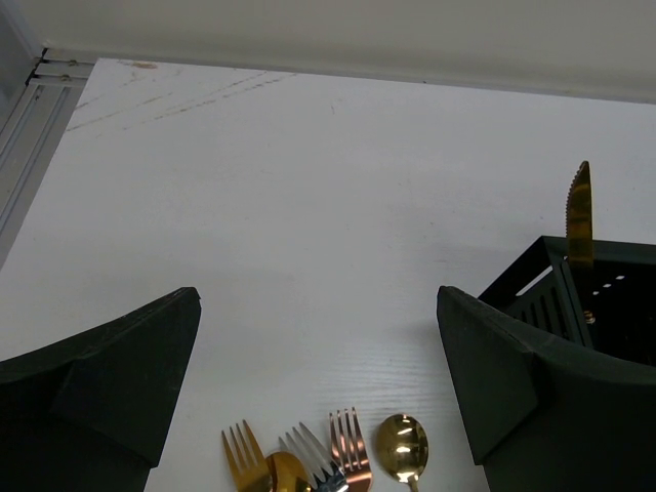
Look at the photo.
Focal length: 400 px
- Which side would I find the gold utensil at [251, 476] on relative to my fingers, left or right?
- Looks like left.
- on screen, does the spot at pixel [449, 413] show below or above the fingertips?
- In the photo, the spot at pixel [449, 413] is below the fingertips.
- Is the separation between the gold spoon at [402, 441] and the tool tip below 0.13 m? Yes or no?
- No
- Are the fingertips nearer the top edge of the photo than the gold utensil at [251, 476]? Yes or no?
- Yes.
